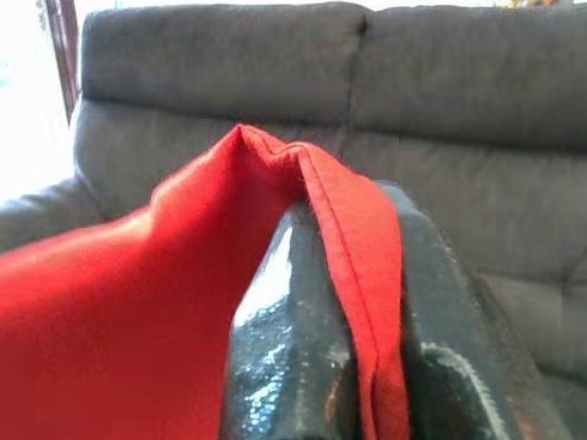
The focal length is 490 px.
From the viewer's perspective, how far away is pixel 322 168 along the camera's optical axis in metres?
0.07

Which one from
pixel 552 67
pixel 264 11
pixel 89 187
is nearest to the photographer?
pixel 552 67

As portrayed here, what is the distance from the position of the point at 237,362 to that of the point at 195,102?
89.6 centimetres

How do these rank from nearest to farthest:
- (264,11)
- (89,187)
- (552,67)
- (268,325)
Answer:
(268,325) → (552,67) → (264,11) → (89,187)

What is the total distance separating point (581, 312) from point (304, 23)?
59.9 cm

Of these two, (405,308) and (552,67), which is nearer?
(405,308)

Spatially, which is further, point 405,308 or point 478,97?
point 478,97

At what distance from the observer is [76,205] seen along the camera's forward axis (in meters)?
0.98

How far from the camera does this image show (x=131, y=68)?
938 mm

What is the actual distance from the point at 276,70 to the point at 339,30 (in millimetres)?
124

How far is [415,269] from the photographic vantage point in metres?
0.06

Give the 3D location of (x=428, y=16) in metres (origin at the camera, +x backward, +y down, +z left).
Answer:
(-0.738, -0.310, -0.204)

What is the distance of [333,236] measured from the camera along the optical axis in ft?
0.20

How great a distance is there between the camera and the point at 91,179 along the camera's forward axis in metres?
1.01

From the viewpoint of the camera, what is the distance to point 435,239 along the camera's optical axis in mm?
66

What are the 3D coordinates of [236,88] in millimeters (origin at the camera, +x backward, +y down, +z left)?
(-858, -237, 103)

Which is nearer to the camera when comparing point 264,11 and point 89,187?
point 264,11

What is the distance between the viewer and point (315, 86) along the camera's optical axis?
81.7cm

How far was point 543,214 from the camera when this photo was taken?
0.69 m

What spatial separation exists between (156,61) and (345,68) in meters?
0.37

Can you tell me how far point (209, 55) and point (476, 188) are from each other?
50.9cm

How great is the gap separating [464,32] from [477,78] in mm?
71

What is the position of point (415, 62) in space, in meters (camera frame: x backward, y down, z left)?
(-0.739, -0.239, -0.184)
